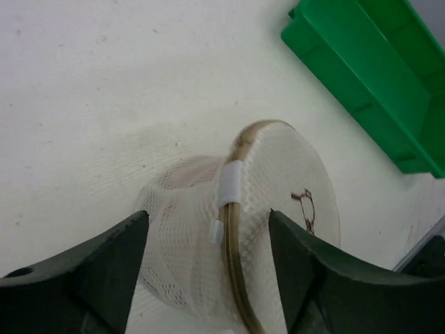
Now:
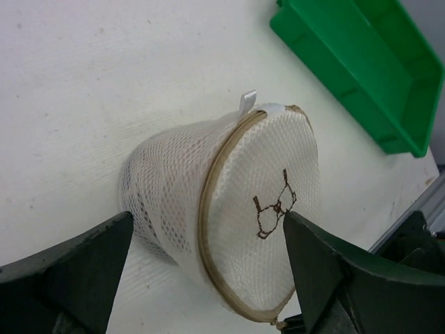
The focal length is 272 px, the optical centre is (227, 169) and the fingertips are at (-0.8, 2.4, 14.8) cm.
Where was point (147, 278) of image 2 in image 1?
[141, 305]
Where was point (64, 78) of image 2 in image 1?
[62, 87]
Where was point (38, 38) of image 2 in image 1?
[37, 45]
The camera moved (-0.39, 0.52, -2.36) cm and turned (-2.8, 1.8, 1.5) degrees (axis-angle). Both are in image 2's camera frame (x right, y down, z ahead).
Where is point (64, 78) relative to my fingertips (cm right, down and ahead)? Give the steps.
Same point in image 1: (62, 87)
Lens distortion: small
Without the rotation = (62, 87) rotated by (2.8, -1.8, -1.5) degrees = (45, 75)
Shift in x = 45 - 64 = -19 px
Pixels from centre = 45 - 227 = -182 px
Depth = (focal length * move right - pixels from centre * move ahead) / shift = (272 * (-0.39) - (-182) * (-2.36)) / (-19) = (-106.08 - 429.52) / (-19) = -535.6 / (-19) = 28.2 cm
Right of the camera ~ -17.1 cm
Down from the camera ~ -9.5 cm
Offset = (right, down, depth) - fingertips = (-17.1, -9.5, 28.2) - (-0.8, 2.4, 14.8) = (-16.3, -11.9, 13.4) cm
Between the fingers? no
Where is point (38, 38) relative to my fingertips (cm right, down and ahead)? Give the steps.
Same point in image 1: (37, 45)
Lens distortion: small
Without the rotation = (37, 45) rotated by (2.8, -1.8, -1.5) degrees = (16, 31)
Shift in x = 16 - 38 = -22 px
Pixels from centre = 16 - 227 = -211 px
Depth = (focal length * move right - pixels from centre * move ahead) / shift = (272 * (-0.39) - (-211) * (-2.36)) / (-22) = (-106.08 - 497.96) / (-22) = -604.04 / (-22) = 27.5 cm
Right of the camera ~ -19.3 cm
Down from the camera ~ -13.4 cm
Offset = (right, down, depth) - fingertips = (-19.3, -13.4, 27.5) - (-0.8, 2.4, 14.8) = (-18.5, -15.8, 12.7) cm
Between the fingers? no
